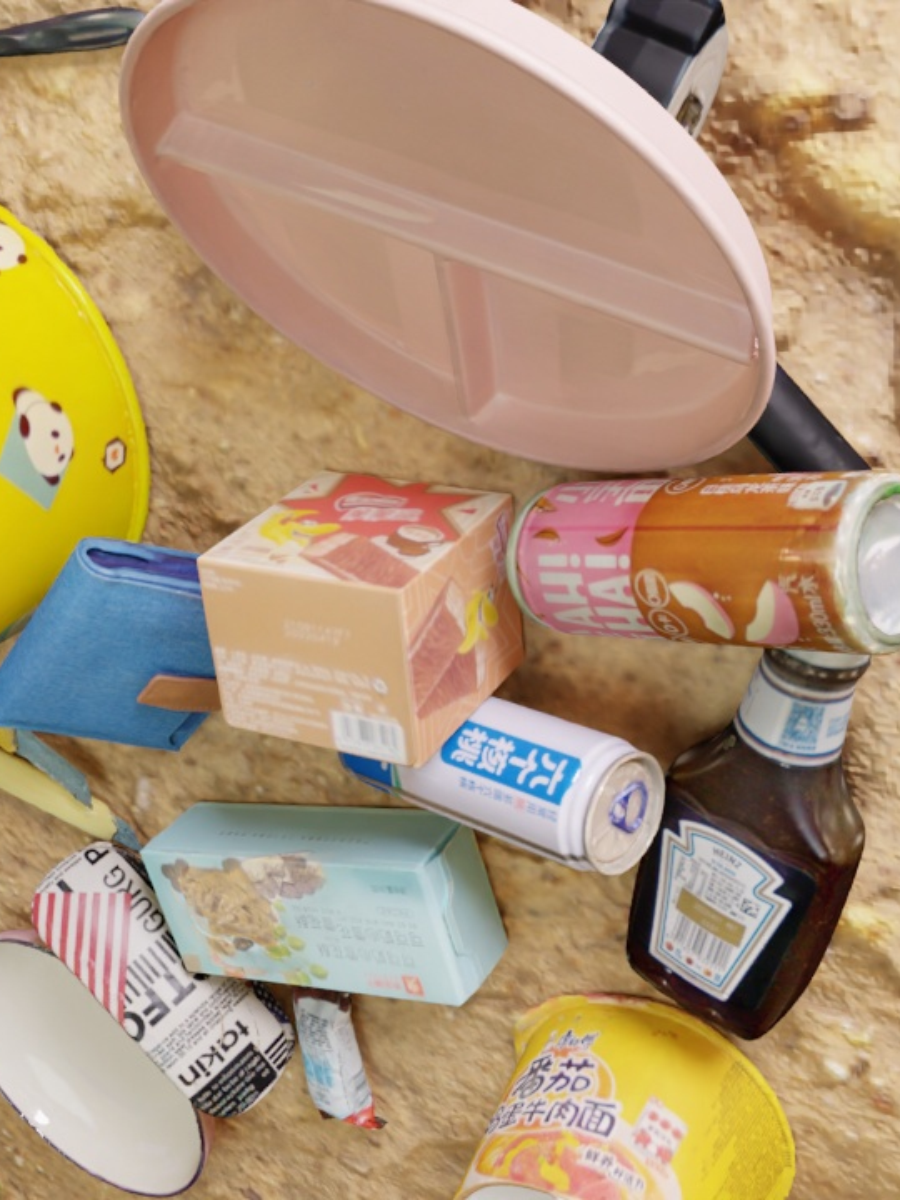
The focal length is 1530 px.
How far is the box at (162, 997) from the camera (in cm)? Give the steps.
Endpoints: (59, 862), (269, 1090)
Physical span: about 16.8 cm
Span in pixels = sqrt((269 - 59)^2 + (1090 - 862)^2) = 310 px
Distance from the camera = focal length * physical span / span in pixels = 1530 * 16.8 / 310 = 82.9 cm
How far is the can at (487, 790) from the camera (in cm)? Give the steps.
Endpoints: (344, 754), (638, 862)
Physical span: about 12.7 cm
Span in pixels = sqrt((638 - 344)^2 + (862 - 754)^2) = 313 px
Distance from the camera = focal length * physical span / span in pixels = 1530 * 12.7 / 313 = 62.1 cm
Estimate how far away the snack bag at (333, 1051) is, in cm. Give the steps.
Endpoints: (314, 989), (351, 1124)
Physical span: about 7.4 cm
Span in pixels = sqrt((351 - 314)^2 + (1124 - 989)^2) = 140 px
Distance from the camera = focal length * physical span / span in pixels = 1530 * 7.4 / 140 = 80.9 cm
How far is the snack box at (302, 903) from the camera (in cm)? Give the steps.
Endpoints: (149, 878), (503, 922)
Physical span: about 17.2 cm
Span in pixels = sqrt((503 - 149)^2 + (922 - 878)^2) = 357 px
Distance from the camera = focal length * physical span / span in pixels = 1530 * 17.2 / 357 = 73.7 cm
